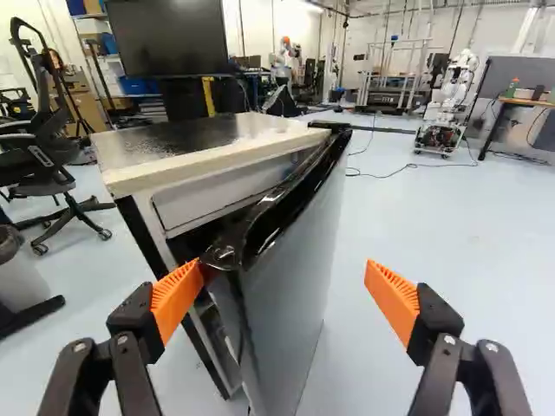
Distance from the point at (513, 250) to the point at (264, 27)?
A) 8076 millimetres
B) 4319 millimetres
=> A
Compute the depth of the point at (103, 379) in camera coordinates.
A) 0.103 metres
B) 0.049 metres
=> A
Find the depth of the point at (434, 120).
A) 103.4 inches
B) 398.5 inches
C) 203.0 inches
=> A
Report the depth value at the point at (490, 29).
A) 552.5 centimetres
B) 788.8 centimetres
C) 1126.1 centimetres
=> A
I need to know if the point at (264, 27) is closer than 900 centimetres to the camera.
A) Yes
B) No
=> A
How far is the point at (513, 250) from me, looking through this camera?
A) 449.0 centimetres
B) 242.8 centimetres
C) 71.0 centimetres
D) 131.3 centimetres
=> D
